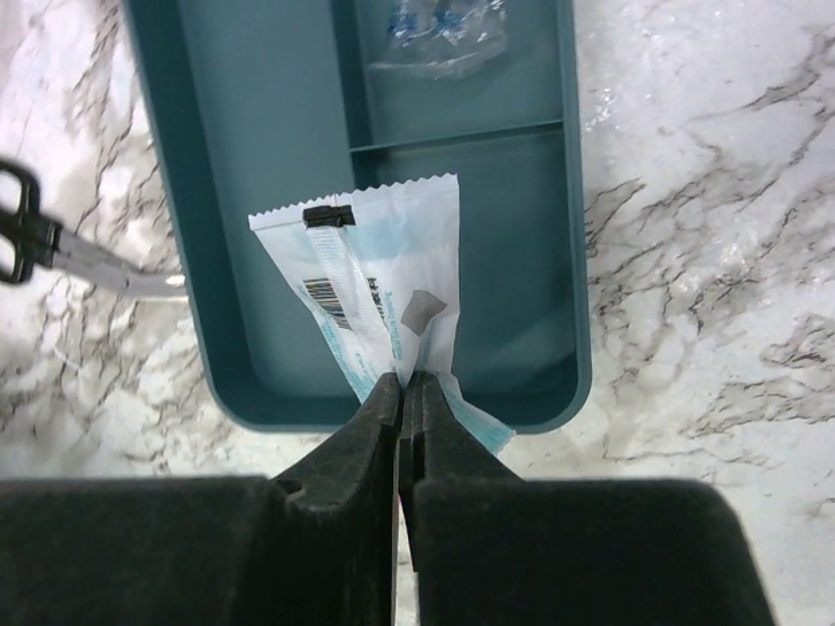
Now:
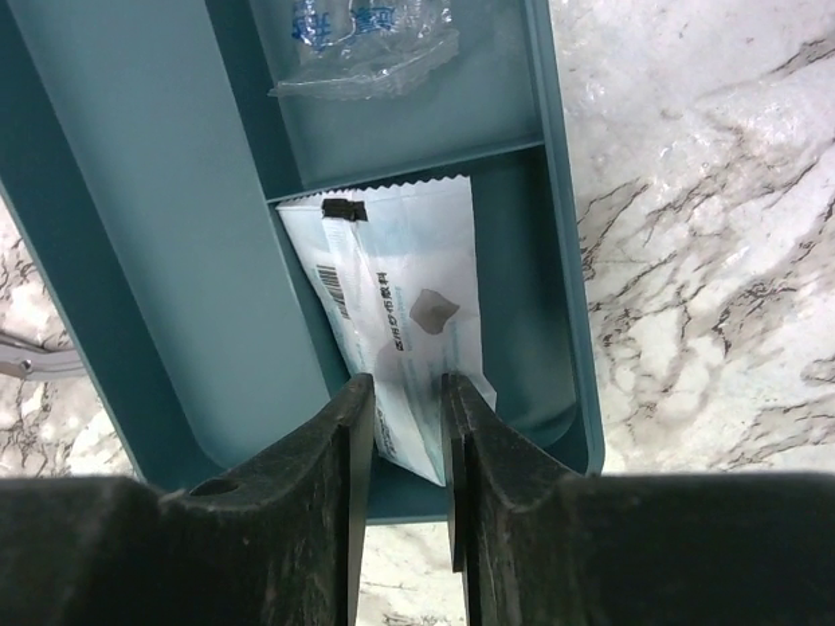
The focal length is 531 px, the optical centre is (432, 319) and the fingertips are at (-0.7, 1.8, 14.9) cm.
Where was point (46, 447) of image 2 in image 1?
[124, 360]
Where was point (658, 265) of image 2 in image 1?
[648, 250]
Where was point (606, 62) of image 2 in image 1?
[619, 87]
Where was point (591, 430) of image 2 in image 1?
[580, 390]
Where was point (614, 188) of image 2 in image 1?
[618, 184]
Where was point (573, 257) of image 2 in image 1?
[579, 237]
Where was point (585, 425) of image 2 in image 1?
[578, 384]
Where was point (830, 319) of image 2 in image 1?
[784, 309]
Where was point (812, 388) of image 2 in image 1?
[769, 369]
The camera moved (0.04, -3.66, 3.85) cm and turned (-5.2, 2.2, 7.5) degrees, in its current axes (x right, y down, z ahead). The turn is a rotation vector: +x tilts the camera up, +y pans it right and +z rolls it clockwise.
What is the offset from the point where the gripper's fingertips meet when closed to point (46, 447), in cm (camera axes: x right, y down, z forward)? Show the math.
Match in image 1: (124, 360)
Lens distortion: small
Corrected for the turn = (124, 360) rotated by (5.2, -2.2, -7.5) degrees = (103, 354)
Shift in y = 354 − 447 = -93 px
Pixels from centre = 354 − 319 = 35 px
Depth = (focal length × move down − pixels from centre × move ahead) / shift = (531 × (-3.66) − 35 × 3.85) / (-93) = (-1943.46 − 134.75) / (-93) = -2078.21 / (-93) = 22.3 cm
Right of the camera ≈ -16.4 cm
Down from the camera ≈ 5.5 cm
Offset = (right, down, depth) − fingertips = (-16.4, 5.5, 22.3) − (-0.7, 1.8, 14.9) = (-15.7, 3.7, 7.4) cm
Between the fingers? no
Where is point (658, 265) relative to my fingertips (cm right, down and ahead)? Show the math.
Match in image 1: (648, 250)
Lens distortion: small
Corrected for the turn = (648, 250) rotated by (5.2, -2.2, -7.5) degrees = (614, 175)
Shift in y = 175 − 265 = -90 px
Pixels from centre = 175 − 319 = -144 px
Depth = (focal length × move down − pixels from centre × move ahead) / shift = (531 × (-3.66) − (-144) × 3.85) / (-90) = (-1943.46 − (-554.4)) / (-90) = -1389.06 / (-90) = 15.4 cm
Right of the camera = (x − centre x) × depth / focal length = (658 − 432) × 15.4 / 531 = 6.6 cm
Down from the camera = (y − centre y) × depth / focal length = (265 − 319) × 15.4 / 531 = -1.6 cm
Offset = (right, down, depth) − fingertips = (6.6, -1.6, 15.4) − (-0.7, 1.8, 14.9) = (7.3, -3.4, 0.5) cm
Between the fingers? no
